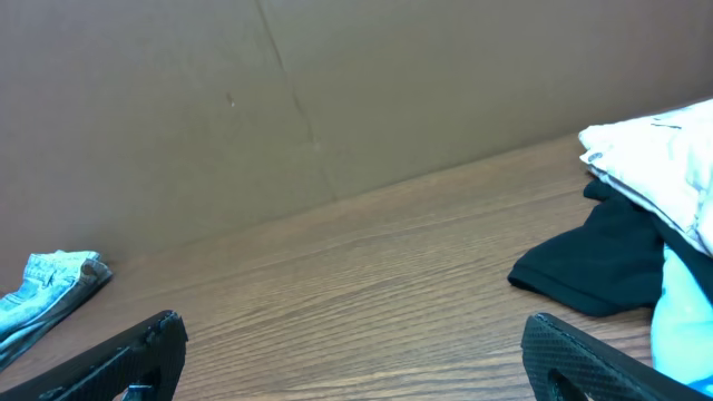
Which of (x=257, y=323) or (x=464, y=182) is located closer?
(x=257, y=323)

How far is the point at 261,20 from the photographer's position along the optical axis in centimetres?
51.7

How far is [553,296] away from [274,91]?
18.32 inches

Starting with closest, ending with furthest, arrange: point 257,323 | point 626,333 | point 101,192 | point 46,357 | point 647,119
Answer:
point 626,333 < point 257,323 < point 647,119 < point 46,357 < point 101,192

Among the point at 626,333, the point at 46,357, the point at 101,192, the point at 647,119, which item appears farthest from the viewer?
the point at 101,192

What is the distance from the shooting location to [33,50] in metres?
0.54

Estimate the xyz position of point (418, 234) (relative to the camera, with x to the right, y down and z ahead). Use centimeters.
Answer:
(8.5, 4.6, 47.5)

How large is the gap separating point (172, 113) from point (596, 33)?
0.66 metres

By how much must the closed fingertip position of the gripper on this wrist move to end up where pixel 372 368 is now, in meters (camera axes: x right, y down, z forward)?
(0.017, 0.112, 0.219)

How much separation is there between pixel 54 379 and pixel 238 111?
0.57m

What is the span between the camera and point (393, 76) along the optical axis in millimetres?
551

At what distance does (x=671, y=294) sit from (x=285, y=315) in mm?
353

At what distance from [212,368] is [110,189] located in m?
0.45

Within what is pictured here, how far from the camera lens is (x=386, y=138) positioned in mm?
600

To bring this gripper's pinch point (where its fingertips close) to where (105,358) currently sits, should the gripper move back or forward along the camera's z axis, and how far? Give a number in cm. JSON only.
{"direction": "back", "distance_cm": 2.8}

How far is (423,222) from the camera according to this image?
498mm

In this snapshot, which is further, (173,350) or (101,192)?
(101,192)

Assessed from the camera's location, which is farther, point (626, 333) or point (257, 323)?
point (257, 323)

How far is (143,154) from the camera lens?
0.62 m

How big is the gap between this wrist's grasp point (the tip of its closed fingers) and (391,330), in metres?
0.27

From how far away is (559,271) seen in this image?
1.048 ft

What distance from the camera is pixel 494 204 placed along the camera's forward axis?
0.48 metres

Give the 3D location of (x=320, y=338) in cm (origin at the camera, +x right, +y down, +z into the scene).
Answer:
(-3.4, 14.2, 36.8)

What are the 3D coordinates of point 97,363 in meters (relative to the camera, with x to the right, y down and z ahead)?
(-0.046, 0.030, 0.065)

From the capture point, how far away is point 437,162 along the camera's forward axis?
0.62 metres

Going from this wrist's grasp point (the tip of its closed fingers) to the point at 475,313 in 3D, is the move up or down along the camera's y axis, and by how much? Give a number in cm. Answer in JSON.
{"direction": "down", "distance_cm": 7.0}

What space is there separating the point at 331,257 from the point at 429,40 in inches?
13.54
